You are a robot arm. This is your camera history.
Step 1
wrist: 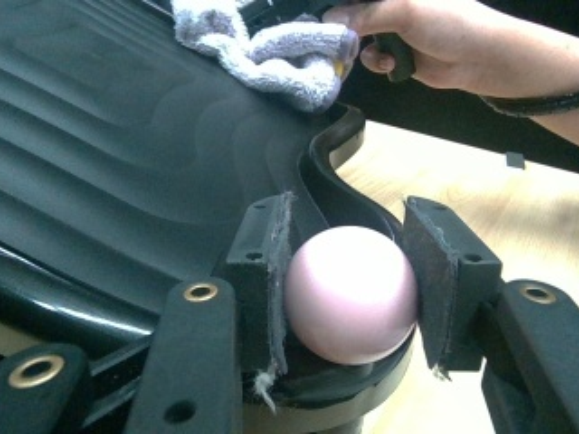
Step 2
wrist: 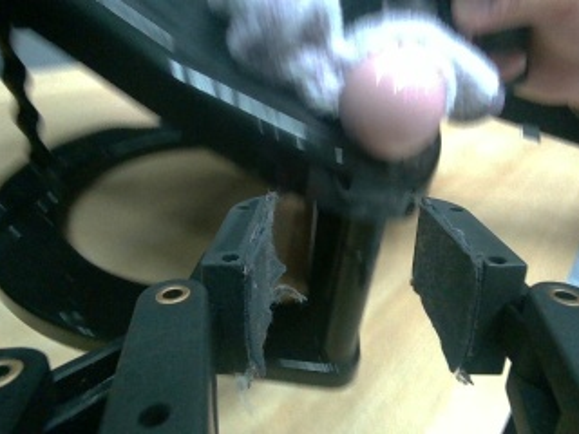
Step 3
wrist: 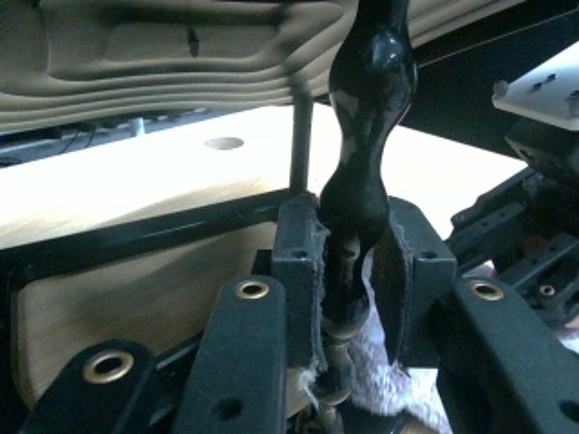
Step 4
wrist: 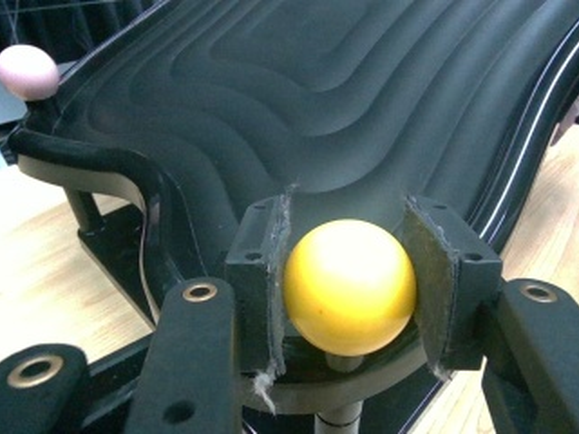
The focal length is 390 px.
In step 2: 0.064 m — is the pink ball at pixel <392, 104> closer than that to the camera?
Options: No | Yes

No

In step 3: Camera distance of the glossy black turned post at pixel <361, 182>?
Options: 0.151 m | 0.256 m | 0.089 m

0.089 m

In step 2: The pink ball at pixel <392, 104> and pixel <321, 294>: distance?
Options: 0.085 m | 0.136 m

0.085 m

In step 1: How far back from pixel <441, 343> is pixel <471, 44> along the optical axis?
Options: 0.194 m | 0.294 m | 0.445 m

0.194 m

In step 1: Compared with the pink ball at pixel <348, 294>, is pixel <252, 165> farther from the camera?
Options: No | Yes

Yes

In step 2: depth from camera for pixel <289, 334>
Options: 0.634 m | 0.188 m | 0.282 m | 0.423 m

0.188 m

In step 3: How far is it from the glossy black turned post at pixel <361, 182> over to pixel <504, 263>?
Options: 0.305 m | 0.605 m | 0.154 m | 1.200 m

0.154 m

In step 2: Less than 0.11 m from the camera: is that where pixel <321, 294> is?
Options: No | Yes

No

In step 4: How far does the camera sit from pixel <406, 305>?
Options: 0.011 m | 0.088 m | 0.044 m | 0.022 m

0.088 m

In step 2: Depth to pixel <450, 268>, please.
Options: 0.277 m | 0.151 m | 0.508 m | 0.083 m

0.083 m

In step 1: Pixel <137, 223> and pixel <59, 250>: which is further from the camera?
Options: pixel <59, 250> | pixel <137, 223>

pixel <137, 223>

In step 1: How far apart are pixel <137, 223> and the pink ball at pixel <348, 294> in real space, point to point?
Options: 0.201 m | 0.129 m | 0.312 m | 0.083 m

0.129 m

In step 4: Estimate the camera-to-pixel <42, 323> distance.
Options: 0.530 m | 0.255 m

0.255 m

